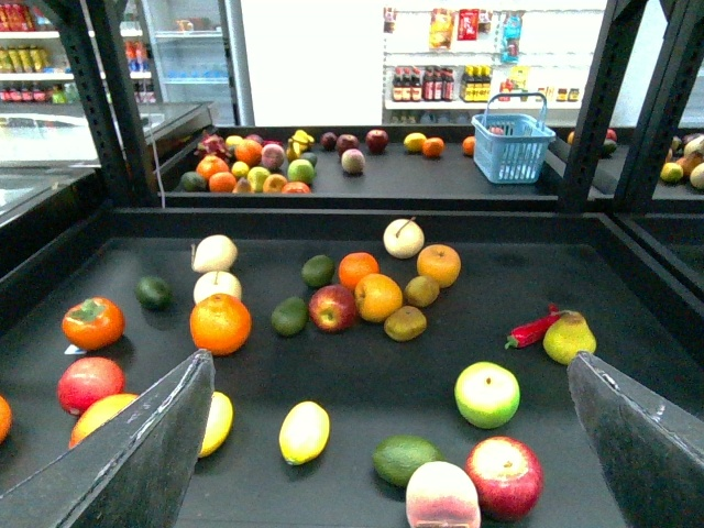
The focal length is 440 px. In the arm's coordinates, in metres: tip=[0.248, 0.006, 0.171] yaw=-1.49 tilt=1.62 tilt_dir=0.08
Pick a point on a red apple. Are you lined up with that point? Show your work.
Red apple: pixel (505, 476)
Going straight down, the gripper lands: below the picture
Gap right in the picture ≈ 0.141 m
Gap up in the picture ≈ 0.226 m
Picture right, in the arm's axes = (cos(yaw), sin(yaw)) = (cos(-1.49), sin(-1.49)) = (0.081, -0.997)
Picture up, in the arm's axes = (-sin(yaw), cos(yaw)) = (0.997, 0.081)
Move = gap right × picture right + gap up × picture up = 0.141 × (0.081, -0.997) + 0.226 × (0.997, 0.081) = (0.237, -0.122) m
Goal = tip + move = (0.248, 0.006) + (0.237, -0.122) = (0.485, -0.116) m
Length of the move = √(0.237² + (-0.122)²) = 0.267 m
Lined up (within 0.02 m)? 0.267 ≥ 0.02, so no
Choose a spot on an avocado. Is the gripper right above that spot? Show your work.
Avocado: pixel (406, 458)
Going straight down, the gripper lands: below the picture
Gap right in the picture ≈ 0.042 m
Gap up in the picture ≈ 0.266 m
Picture right, in the arm's axes = (cos(yaw), sin(yaw)) = (cos(-1.49), sin(-1.49)) = (0.081, -0.997)
Picture up, in the arm's axes = (-sin(yaw), cos(yaw)) = (0.997, 0.081)
Move = gap right × picture right + gap up × picture up = 0.042 × (0.081, -0.997) + 0.266 × (0.997, 0.081) = (0.269, -0.020) m
Goal = tip + move = (0.248, 0.006) + (0.269, -0.020) = (0.517, -0.014) m
Length of the move = √(0.269² + (-0.020)²) = 0.270 m
Lined up (within 0.02 m)? 0.270 ≥ 0.02, so no
